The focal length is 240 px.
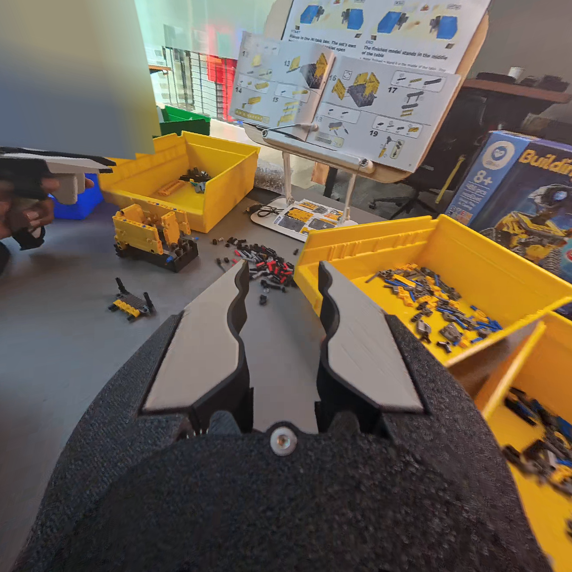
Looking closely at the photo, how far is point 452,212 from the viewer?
0.515 meters

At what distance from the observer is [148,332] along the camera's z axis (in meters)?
0.292

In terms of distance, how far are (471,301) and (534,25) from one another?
3.738 metres

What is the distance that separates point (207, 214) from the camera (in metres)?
0.437

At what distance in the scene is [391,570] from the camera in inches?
1.45

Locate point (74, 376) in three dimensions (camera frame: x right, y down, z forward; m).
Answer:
(-0.214, 0.092, 0.243)

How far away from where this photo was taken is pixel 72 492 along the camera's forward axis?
4.7cm

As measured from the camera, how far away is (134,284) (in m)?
0.346

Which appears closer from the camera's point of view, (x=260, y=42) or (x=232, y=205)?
(x=260, y=42)

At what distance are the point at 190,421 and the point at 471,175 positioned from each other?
2.013 feet

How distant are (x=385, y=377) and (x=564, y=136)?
355.5cm

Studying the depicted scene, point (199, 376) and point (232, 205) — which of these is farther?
point (232, 205)

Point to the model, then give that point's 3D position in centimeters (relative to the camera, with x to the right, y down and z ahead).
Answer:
(155, 235), at (-18.0, -6.9, 32.9)

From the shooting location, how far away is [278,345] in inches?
11.91

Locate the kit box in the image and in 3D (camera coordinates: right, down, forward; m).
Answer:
(526, 201), at (0.413, -0.146, 0.413)

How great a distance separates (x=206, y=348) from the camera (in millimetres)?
78

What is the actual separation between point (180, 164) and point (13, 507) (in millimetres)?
660

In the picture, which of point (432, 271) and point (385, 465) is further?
point (432, 271)

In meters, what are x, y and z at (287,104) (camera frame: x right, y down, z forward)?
(0.002, -0.306, 0.404)
